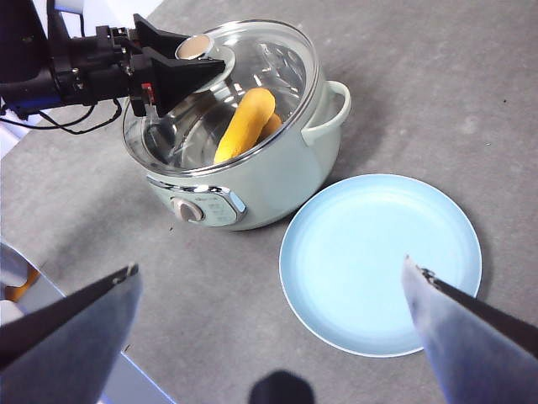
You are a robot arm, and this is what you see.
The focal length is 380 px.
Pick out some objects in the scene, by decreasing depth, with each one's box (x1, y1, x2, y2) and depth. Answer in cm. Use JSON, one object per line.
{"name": "yellow vegetable", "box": [257, 113, 282, 142], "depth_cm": 50.7}
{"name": "yellow vegetable", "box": [214, 88, 275, 164], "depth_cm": 47.9}
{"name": "light blue plate", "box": [280, 174, 482, 357], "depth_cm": 41.7}
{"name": "white electric cooking pot", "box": [124, 20, 351, 230], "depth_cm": 39.4}

